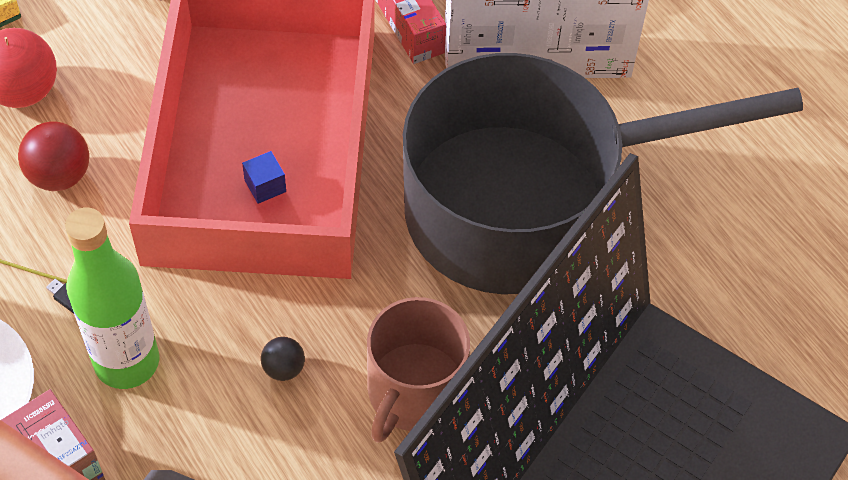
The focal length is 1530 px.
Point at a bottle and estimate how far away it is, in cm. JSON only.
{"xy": [109, 305], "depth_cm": 125.3}
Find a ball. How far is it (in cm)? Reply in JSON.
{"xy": [282, 358], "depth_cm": 135.2}
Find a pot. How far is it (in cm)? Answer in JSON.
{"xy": [524, 160], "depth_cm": 151.2}
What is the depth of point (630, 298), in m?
1.375
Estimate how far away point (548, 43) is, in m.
1.522
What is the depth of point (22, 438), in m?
0.694
